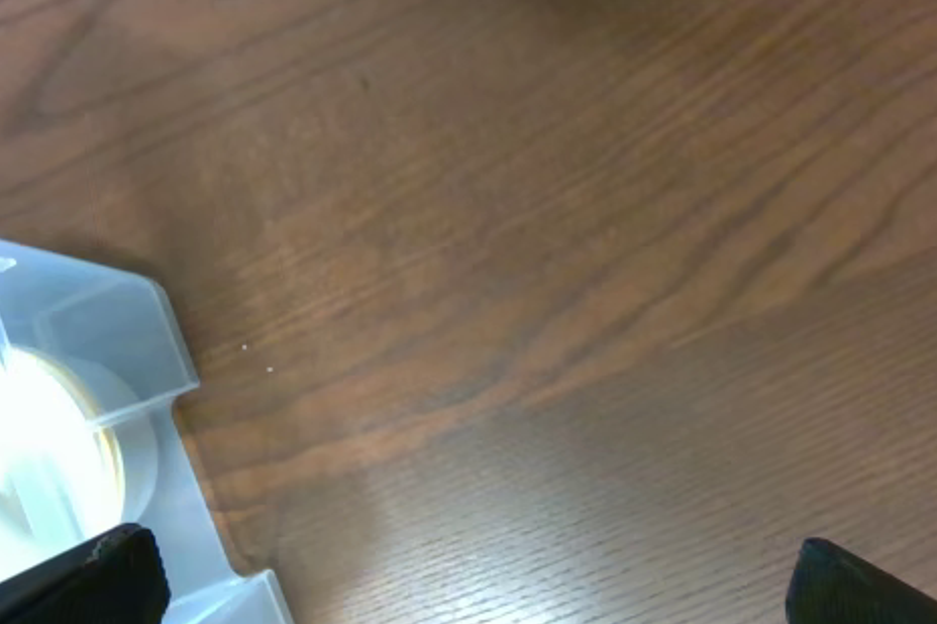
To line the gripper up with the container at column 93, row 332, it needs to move 182 mm to the left.
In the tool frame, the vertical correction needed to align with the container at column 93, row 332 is 53 mm down.
